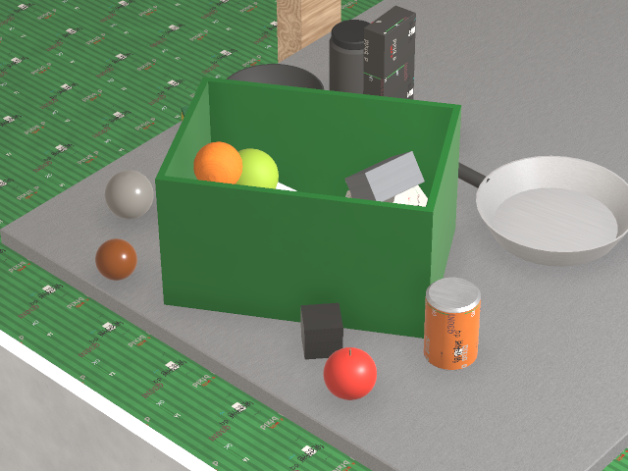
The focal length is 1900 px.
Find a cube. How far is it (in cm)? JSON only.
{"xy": [321, 330], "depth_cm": 257.6}
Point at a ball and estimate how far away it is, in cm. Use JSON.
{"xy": [116, 259], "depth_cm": 270.5}
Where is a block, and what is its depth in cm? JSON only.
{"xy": [386, 179], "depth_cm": 265.1}
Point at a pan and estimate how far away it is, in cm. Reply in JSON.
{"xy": [552, 208], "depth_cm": 286.9}
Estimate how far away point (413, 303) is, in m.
2.605
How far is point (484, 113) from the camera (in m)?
3.081
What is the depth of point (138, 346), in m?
3.784
